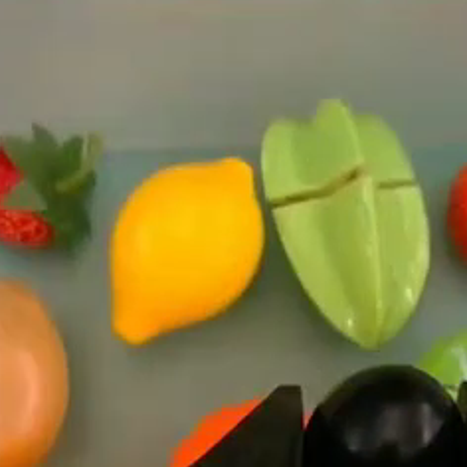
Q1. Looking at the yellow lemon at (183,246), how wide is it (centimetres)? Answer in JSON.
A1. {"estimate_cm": 4.5}

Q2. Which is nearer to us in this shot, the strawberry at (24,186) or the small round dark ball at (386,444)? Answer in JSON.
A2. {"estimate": "small round dark ball"}

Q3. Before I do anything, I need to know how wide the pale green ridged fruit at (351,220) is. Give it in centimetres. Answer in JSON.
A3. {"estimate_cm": 4.7}

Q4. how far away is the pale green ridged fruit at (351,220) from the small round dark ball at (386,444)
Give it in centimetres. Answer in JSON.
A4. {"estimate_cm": 11.5}

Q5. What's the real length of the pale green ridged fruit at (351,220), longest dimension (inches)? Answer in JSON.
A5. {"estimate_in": 2.9}

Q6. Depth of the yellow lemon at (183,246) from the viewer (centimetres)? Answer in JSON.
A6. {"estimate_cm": 18.2}

